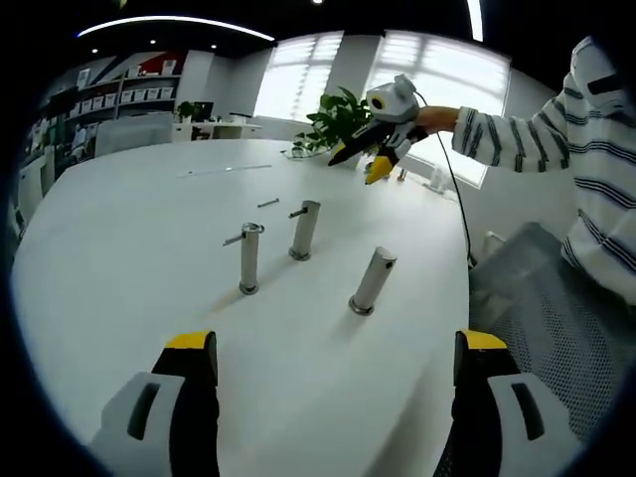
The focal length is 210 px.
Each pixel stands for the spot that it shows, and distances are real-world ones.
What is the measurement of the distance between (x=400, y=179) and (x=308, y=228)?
0.969 m

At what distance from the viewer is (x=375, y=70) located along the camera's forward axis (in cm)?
204.3

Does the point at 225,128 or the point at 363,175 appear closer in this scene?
the point at 363,175

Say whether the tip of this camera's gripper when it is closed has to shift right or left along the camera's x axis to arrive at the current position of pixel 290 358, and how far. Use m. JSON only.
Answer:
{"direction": "left", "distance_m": 0.033}

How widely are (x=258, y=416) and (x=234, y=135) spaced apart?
3.524m

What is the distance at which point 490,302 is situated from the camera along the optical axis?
0.803ft

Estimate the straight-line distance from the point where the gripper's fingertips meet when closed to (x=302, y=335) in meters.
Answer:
0.049

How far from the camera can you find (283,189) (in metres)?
0.428

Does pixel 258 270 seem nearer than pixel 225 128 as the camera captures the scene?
Yes

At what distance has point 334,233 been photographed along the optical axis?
31.8 cm

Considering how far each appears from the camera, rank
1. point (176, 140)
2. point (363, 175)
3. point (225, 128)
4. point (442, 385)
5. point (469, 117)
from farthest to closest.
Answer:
point (225, 128) > point (176, 140) > point (363, 175) > point (469, 117) > point (442, 385)

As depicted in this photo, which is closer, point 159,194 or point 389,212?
point 159,194

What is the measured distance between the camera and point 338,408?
10.7 centimetres

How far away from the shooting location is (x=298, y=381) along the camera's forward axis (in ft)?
0.393

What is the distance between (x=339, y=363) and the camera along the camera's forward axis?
0.140 meters

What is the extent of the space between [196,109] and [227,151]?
8.915 ft

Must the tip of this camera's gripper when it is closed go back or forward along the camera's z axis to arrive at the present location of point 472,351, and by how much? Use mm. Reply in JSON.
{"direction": "back", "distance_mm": 43}

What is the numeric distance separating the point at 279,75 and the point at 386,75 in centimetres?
208.8

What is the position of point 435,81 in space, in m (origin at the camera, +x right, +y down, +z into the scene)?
(1.235, -1.921, 1.733)

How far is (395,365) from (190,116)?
3509 mm

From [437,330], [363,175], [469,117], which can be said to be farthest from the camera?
[363,175]

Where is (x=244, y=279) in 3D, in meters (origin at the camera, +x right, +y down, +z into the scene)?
(-0.075, 0.031, 0.168)

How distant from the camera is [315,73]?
8.349 feet

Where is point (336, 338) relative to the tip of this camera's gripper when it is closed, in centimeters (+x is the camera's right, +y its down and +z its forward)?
(0.0, 1.9, 4.5)

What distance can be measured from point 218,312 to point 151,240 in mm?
139

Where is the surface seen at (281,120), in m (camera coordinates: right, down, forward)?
(-0.856, -2.078, 3.079)

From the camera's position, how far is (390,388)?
0.128m
